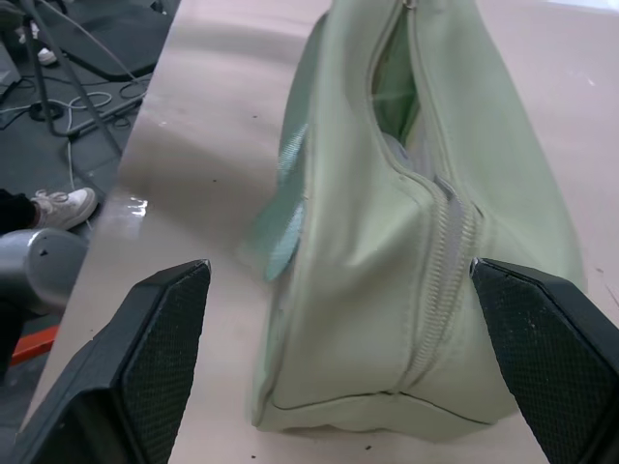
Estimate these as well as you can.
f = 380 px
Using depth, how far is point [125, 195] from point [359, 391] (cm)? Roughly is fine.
24
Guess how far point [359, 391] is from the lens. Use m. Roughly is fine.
0.11
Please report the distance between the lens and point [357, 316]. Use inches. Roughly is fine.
4
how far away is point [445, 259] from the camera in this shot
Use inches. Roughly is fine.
4
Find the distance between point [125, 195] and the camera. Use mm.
286
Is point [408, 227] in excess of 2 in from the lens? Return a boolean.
true
